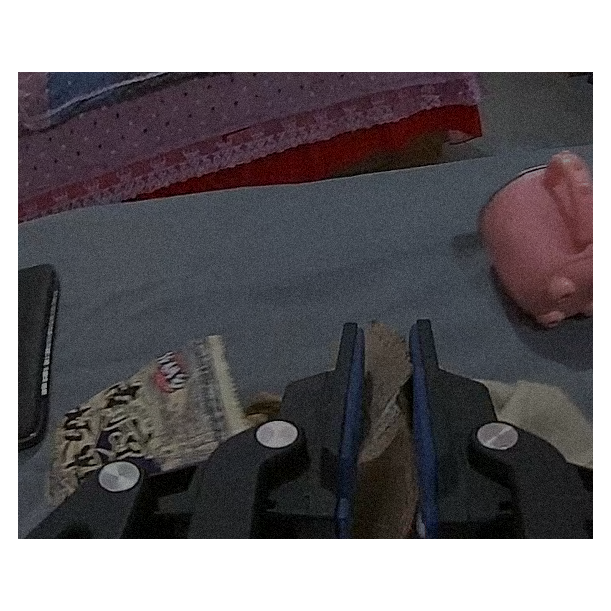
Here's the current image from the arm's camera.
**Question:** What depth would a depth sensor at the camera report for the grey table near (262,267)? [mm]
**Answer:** 345

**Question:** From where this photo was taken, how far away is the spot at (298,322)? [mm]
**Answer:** 305

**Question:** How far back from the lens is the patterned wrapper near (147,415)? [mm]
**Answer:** 227

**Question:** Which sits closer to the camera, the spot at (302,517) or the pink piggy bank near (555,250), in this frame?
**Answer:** spot at (302,517)

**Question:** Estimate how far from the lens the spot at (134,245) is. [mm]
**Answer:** 381

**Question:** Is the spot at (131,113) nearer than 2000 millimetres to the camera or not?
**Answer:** yep

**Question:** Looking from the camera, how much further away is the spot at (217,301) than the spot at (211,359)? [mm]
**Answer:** 87

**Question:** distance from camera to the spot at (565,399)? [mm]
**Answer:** 218

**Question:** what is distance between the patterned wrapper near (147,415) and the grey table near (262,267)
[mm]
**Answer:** 149

